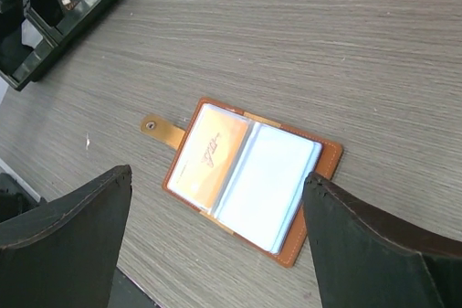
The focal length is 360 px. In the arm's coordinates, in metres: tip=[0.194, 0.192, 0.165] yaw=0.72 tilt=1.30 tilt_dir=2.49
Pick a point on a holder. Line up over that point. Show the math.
Holder: pixel (316, 157)
Spot straight below the gripper: (335, 217)
Gap right in the image ≈ -0.008 m
Gap up in the image ≈ 0.046 m
Image right, in the arm's axes = (cos(yaw), sin(yaw)) = (cos(0.72), sin(0.72)) = (0.752, 0.659)
Image up, in the arm's axes = (-sin(yaw), cos(yaw)) = (-0.659, 0.752)
Move = gap right × image right + gap up × image up = -0.008 × (0.752, 0.659) + 0.046 × (-0.659, 0.752) = (-0.036, 0.029) m
Target = tip + move = (0.194, 0.192) + (-0.036, 0.029) = (0.158, 0.221) m
Distance to move = √((-0.036)² + 0.029²) = 0.046 m
Lined up already (within 0.02 m)? 0.046 ≥ 0.02, so no
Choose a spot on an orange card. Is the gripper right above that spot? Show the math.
Orange card: pixel (211, 154)
Spot straight below the gripper: (335, 217)
Gap right in the image ≈ -0.109 m
Gap up in the image ≈ 0.065 m
Image right, in the arm's axes = (cos(yaw), sin(yaw)) = (cos(0.72), sin(0.72)) = (0.752, 0.659)
Image up, in the arm's axes = (-sin(yaw), cos(yaw)) = (-0.659, 0.752)
Move = gap right × image right + gap up × image up = -0.109 × (0.752, 0.659) + 0.065 × (-0.659, 0.752) = (-0.125, -0.023) m
Target = tip + move = (0.194, 0.192) + (-0.125, -0.023) = (0.069, 0.169) m
Distance to move = √((-0.125)² + (-0.023)²) = 0.127 m
Lined up (within 0.02 m)? 0.127 ≥ 0.02, so no
